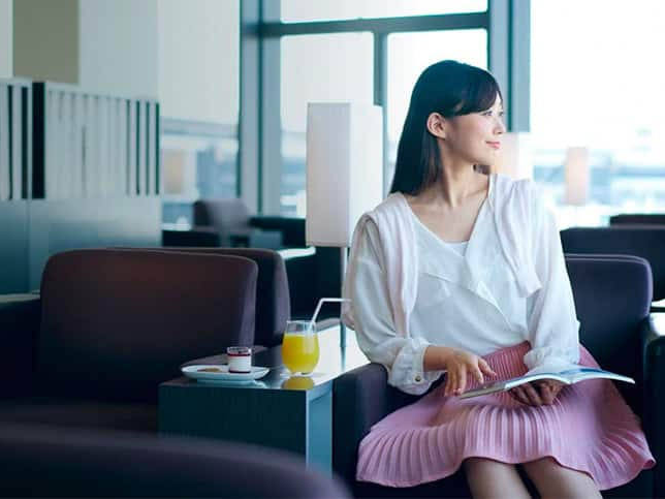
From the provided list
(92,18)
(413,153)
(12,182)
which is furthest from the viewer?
(92,18)

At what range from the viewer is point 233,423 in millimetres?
2190

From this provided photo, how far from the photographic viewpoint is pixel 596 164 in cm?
846

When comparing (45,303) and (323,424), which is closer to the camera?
(323,424)

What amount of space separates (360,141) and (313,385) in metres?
1.02

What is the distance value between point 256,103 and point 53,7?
2683 mm

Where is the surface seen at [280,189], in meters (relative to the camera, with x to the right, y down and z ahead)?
(-0.43, -0.49, 9.45)

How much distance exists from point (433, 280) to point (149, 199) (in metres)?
3.47

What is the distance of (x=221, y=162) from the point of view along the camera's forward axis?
30.9 feet

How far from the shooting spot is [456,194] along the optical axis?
8.46 feet

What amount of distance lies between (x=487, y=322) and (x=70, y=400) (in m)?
1.04

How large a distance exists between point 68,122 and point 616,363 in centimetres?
308

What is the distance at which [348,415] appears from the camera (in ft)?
7.45

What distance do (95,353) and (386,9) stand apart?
653cm

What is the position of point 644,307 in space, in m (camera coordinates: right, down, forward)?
(0.76, 0.14, 2.82)

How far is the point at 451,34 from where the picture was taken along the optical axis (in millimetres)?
8724

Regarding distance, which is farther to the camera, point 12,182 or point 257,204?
point 257,204

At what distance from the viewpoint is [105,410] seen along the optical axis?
2640 millimetres

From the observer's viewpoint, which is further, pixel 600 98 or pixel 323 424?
pixel 600 98

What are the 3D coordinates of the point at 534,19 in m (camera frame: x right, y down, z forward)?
(1.46, -1.67, 8.37)

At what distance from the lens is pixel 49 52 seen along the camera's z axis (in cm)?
691

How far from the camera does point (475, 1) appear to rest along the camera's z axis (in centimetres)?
856

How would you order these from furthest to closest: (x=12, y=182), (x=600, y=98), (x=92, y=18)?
1. (x=600, y=98)
2. (x=92, y=18)
3. (x=12, y=182)
